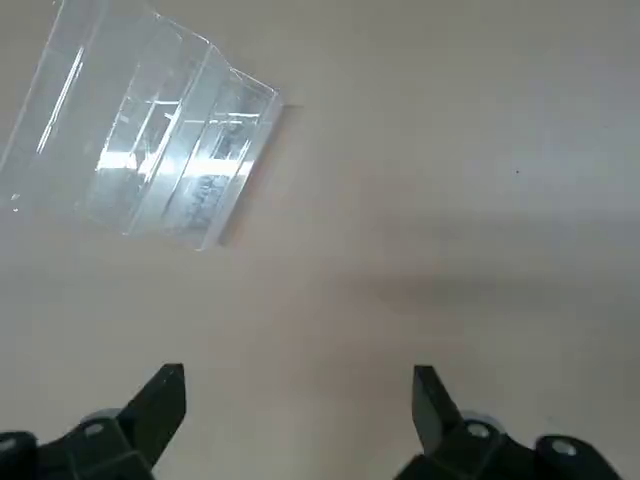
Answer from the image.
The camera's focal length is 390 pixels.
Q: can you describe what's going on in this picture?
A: a clear plastic piece with ridges or dividers sits at the upper left on a plain beige surface. two black gripper fingers poke in from the bottom corners, and they aren't holding anything. the rest of the surface is mostly empty, with some soft shadows.
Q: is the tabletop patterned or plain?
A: plain, with soft shadows and reflections
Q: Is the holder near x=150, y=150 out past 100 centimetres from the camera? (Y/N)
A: N
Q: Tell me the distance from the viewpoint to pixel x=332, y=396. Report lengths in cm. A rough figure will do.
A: 59 centimetres
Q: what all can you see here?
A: a see-through plastic holder-like object, two black gripper fingers and a pale beige surface with a tiny dark speck.
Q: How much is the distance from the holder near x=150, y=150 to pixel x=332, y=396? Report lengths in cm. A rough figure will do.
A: 45 centimetres
